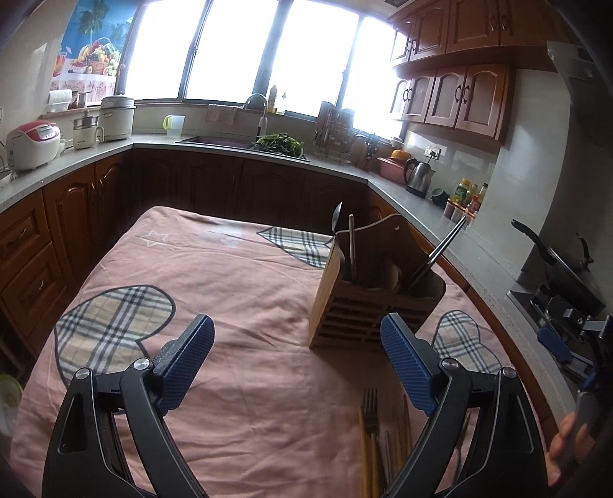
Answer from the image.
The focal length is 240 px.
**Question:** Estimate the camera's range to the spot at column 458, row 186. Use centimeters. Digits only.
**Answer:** 110.8

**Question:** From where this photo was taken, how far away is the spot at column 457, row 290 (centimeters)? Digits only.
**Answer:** 49.9

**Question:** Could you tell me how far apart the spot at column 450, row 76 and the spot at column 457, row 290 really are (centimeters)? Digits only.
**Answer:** 122.8

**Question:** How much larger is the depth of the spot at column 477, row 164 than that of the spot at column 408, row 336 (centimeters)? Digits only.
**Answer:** 90.7

